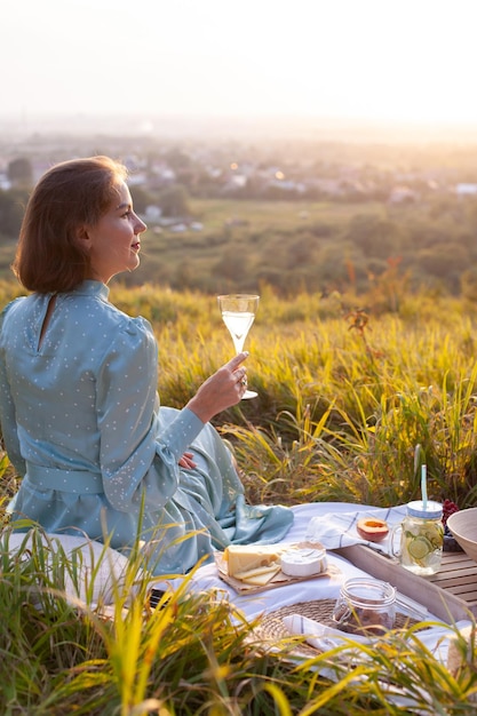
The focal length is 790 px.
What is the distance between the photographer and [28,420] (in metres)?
2.45

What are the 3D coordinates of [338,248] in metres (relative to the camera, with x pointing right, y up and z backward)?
(4.95, 5.43, -39.16)

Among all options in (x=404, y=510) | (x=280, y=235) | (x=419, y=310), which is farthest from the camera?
(x=280, y=235)

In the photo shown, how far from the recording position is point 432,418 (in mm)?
3094

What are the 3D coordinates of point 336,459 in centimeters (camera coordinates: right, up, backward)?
(41, -43, -331)

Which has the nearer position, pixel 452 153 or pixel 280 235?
pixel 280 235

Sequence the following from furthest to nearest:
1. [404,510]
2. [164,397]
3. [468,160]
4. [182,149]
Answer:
[182,149] > [468,160] > [164,397] > [404,510]

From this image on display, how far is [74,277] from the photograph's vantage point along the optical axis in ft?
7.65

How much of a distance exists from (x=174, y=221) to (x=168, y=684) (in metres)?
45.0

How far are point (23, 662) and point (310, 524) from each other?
4.20ft

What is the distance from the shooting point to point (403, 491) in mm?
3090

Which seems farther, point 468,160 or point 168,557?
point 468,160

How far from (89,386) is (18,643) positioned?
30.5 inches

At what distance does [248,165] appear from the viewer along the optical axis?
58.2m

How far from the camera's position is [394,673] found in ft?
5.34

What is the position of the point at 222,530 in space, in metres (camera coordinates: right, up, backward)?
(-0.06, -0.64, -2.93)

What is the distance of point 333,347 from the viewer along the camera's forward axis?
4.81 m

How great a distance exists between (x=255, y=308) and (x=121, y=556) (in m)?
0.89

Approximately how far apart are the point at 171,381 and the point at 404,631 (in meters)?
2.82

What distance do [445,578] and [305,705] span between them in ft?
2.46

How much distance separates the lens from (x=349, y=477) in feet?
10.6

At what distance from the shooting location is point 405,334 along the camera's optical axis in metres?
5.77

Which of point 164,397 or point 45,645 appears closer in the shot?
point 45,645
